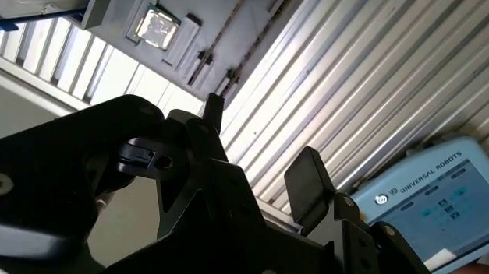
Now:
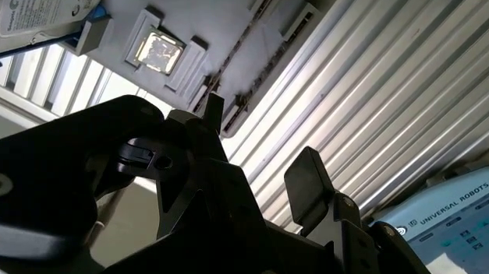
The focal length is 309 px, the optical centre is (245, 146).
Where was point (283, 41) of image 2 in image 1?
[269, 18]
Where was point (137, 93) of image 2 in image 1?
[137, 69]
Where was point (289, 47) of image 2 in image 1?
[275, 22]
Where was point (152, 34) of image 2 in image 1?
[150, 11]
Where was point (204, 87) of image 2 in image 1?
[198, 60]
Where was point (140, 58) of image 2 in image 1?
[140, 34]
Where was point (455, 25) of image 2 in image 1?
[428, 3]
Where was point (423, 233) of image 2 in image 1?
[403, 201]
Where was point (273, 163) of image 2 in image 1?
[263, 136]
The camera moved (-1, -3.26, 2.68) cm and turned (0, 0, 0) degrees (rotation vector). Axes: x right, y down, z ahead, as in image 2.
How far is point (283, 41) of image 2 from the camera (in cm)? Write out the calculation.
In image 1: (269, 18)
Lens distortion: small
Without the rotation = (269, 18) rotated by (0, 0, 0) degrees = (269, 18)
Disparity in y = 18 - 41 = -23 px
Pixels from centre = 18 - 146 = -128 px
Depth = (focal length * move down - pixels from centre * move ahead) / disparity = (309 * (-3.26) - (-128) * 2.68) / (-23) = (-1007.34 - (-343.04)) / (-23) = -664.3 / (-23) = 28.9 cm
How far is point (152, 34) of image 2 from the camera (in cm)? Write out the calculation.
In image 1: (150, 11)
Lens distortion: small
Without the rotation = (150, 11) rotated by (0, 0, 0) degrees = (150, 11)
Disparity in y = 11 - 34 = -23 px
Pixels from centre = 11 - 146 = -135 px
Depth = (focal length * move down - pixels from centre * move ahead) / disparity = (309 * (-3.26) - (-135) * 2.68) / (-23) = (-1007.34 - (-361.8)) / (-23) = -645.54 / (-23) = 28.1 cm
